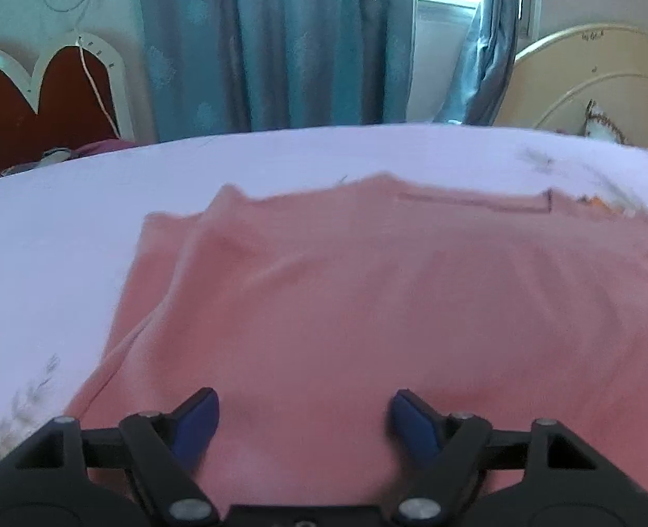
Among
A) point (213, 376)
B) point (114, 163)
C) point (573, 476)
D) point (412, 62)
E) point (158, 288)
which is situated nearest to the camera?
point (573, 476)

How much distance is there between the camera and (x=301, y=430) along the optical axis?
0.142 metres

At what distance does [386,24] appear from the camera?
1011 millimetres

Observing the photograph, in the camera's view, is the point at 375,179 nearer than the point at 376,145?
Yes

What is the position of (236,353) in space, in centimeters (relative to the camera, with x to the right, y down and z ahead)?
(-4.1, 4.1, 17.4)

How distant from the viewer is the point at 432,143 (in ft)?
1.403

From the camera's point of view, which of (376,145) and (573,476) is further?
(376,145)

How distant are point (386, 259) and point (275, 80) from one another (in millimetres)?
1084

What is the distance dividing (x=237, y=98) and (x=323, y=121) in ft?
0.941

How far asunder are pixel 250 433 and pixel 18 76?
1562mm

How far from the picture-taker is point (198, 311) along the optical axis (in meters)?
0.192

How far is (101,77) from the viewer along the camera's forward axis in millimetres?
1050

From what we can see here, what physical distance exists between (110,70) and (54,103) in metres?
0.252

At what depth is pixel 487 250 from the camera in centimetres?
24.2

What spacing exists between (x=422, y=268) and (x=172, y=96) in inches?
45.71

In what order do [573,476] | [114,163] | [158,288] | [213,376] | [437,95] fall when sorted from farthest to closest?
[437,95]
[114,163]
[158,288]
[213,376]
[573,476]

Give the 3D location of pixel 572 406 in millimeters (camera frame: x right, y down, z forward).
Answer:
(115, 61, 143)

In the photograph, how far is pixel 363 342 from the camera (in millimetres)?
178

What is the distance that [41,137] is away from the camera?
3.638ft

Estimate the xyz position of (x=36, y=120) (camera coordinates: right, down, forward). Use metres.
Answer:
(-1.033, -0.564, 1.072)

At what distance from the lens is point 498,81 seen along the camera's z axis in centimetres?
110.4

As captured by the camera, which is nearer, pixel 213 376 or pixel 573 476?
pixel 573 476

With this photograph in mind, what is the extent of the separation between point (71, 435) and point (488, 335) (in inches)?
7.08
